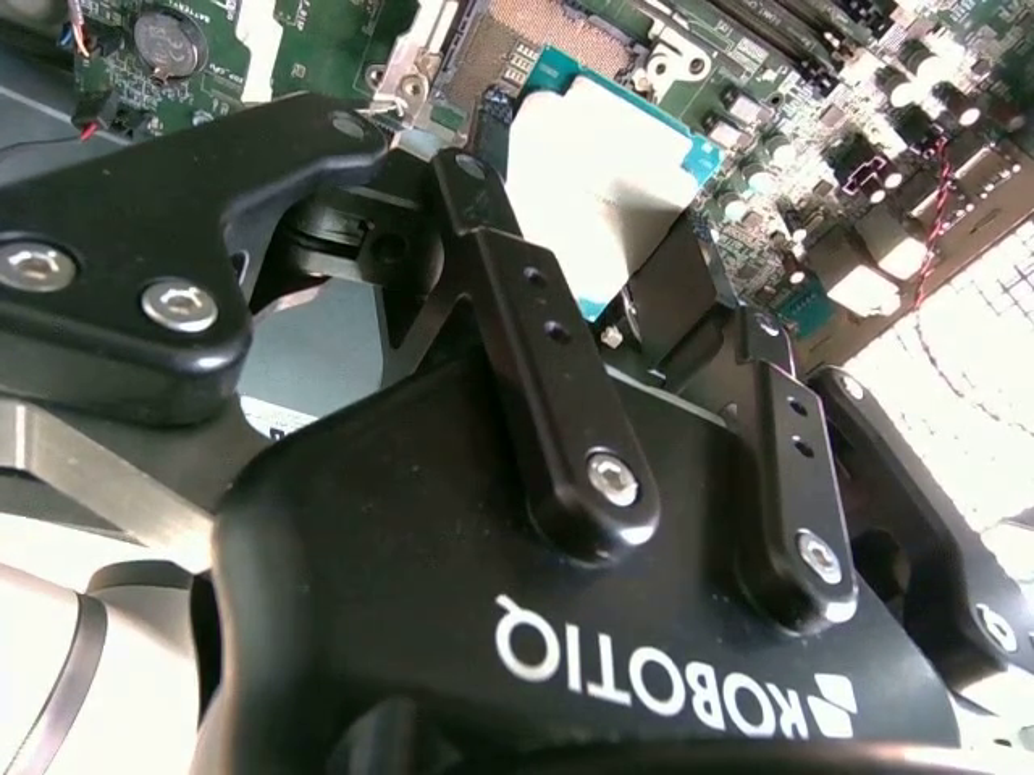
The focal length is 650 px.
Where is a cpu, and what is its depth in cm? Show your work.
Pixel: (606, 162)
Edges: (512, 122), (660, 238)
Size in pixels = √((660 − 512)² + (238 − 122)²) = 188 px
Physical size ≈ 4.0 cm
Distance = focal length × physical size ÷ size in pixels = 650 × 4.0 ÷ 188 = 13.8 cm
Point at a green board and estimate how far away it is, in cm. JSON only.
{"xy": [774, 146], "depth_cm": 23.1}
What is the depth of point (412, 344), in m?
0.097
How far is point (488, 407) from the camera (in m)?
0.071
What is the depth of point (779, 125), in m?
0.229
